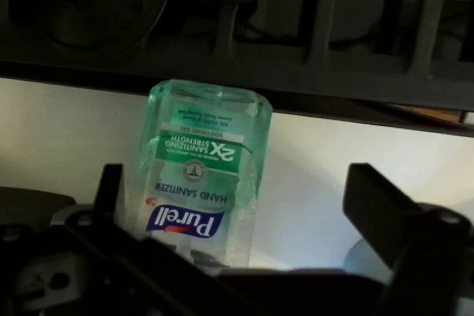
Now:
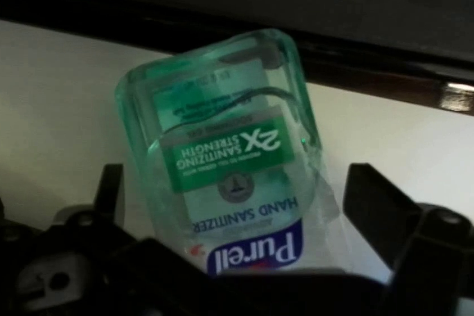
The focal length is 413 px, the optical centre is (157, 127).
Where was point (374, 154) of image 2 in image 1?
[328, 160]
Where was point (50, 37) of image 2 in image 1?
[100, 95]
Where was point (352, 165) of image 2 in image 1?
on the gripper
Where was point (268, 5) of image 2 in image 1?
[237, 75]
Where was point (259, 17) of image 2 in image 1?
[232, 83]
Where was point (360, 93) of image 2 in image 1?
[315, 119]
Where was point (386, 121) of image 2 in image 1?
[335, 137]
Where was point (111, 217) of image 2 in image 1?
on the gripper
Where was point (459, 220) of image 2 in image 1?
on the gripper
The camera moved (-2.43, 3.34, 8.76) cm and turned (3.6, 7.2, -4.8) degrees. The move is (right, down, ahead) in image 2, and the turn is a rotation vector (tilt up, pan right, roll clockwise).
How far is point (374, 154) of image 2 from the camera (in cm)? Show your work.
Match in image 1: (328, 160)
Lens distortion: small
Corrected for the turn = (328, 160) rotated by (-3.6, -7.2, 4.8) degrees = (267, 196)
Shift in x = 267 − 374 = -107 px
Pixels from centre = 267 − 157 = 110 px
Depth = (focal length × move right − pixels from centre × move ahead) / shift = (413 × (-2.43) − 110 × 8.76) / (-107) = (-1003.59 − 963.6) / (-107) = -1967.19 / (-107) = 18.4 cm
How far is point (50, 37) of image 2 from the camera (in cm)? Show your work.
Match in image 1: (100, 95)
Lens distortion: small
Corrected for the turn = (100, 95) rotated by (-3.6, -7.2, 4.8) degrees = (48, 114)
Shift in y = 114 − 37 = 77 px
Pixels from centre = 114 − 127 = -13 px
Depth = (focal length × move down − pixels from centre × move ahead) / shift = (413 × 3.34 − (-13) × 8.76) / 77 = (1379.42 − (-113.88)) / 77 = 1493.3 / 77 = 19.4 cm
